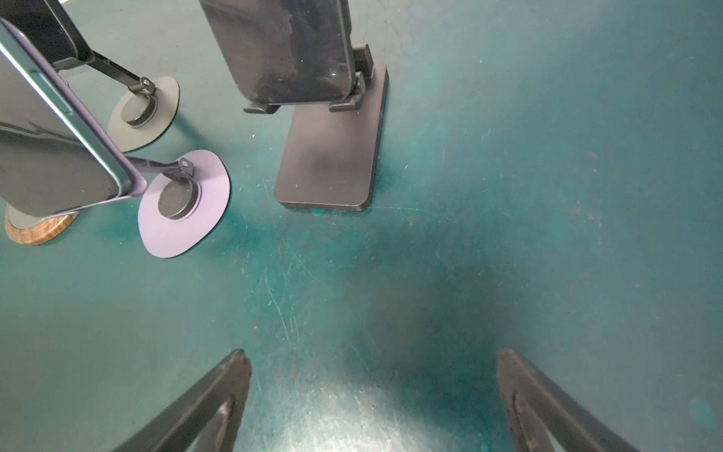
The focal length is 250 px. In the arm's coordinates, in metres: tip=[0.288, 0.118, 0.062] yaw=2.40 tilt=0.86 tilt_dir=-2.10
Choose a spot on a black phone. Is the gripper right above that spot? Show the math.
Black phone: pixel (284, 44)
Going straight down, the gripper lands at: (390, 351)
Gap right in the image: about -0.039 m
Gap up in the image: about 0.140 m
Image right, in the arm's axes = (cos(yaw), sin(yaw)) = (cos(2.40), sin(2.40)) = (-0.737, 0.675)
Image up, in the arm's axes = (-sin(yaw), cos(yaw)) = (-0.675, -0.737)
Move = gap right * image right + gap up * image up = -0.039 * (-0.737, 0.675) + 0.140 * (-0.675, -0.737) = (-0.066, -0.130) m
Goal = tip + move = (0.288, 0.118) + (-0.066, -0.130) = (0.222, -0.012) m
Length of the move = sqrt((-0.066)^2 + (-0.130)^2) = 0.146 m
Lined up (within 0.02 m)? 0.146 >= 0.02, so no
